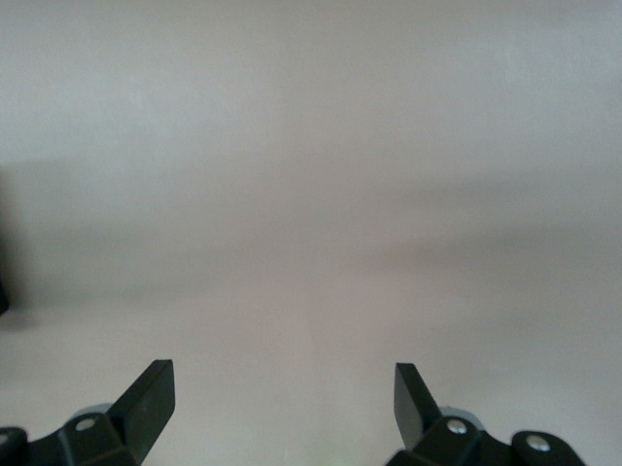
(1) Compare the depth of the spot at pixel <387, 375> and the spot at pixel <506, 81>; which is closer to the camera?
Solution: the spot at pixel <506, 81>
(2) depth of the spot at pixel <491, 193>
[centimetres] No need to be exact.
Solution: 52 cm
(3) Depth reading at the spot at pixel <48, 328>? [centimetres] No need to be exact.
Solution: 59 cm
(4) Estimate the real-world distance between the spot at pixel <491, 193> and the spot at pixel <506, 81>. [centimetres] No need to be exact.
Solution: 15 cm
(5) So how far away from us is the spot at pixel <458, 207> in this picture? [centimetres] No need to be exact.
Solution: 53 cm
